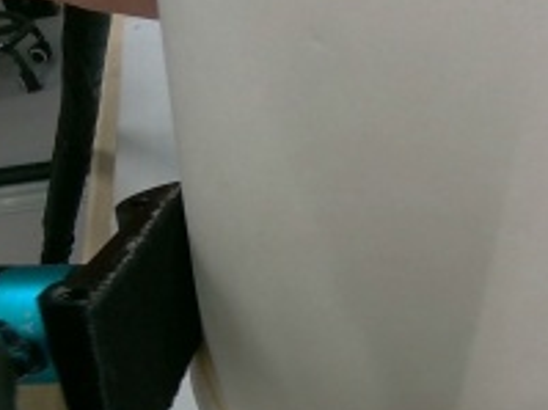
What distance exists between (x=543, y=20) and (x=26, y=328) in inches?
2.92

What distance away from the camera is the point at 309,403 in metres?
0.079

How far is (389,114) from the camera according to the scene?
0.211 ft

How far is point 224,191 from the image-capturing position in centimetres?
7.9

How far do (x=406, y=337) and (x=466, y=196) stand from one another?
0.75 inches

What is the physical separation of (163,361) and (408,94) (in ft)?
0.176

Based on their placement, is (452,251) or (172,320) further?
(172,320)

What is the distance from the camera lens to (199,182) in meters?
0.083

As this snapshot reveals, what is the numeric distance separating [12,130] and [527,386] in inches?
75.21

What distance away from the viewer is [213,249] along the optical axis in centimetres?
8.5

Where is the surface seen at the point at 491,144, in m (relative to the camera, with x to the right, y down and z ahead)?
(0.024, -0.007, 0.063)

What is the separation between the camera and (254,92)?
7.0 cm

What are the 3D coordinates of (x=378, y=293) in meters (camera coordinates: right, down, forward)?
(0.013, 0.011, 0.070)

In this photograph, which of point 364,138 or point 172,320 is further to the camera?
point 172,320

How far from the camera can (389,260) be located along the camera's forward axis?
69 millimetres

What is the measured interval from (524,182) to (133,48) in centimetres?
41.8

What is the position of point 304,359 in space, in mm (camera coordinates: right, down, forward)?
(4, 20, 78)

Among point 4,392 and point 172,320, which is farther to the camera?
point 172,320

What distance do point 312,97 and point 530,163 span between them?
25mm

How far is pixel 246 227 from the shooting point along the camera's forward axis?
0.077 meters

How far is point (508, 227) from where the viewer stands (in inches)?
2.60
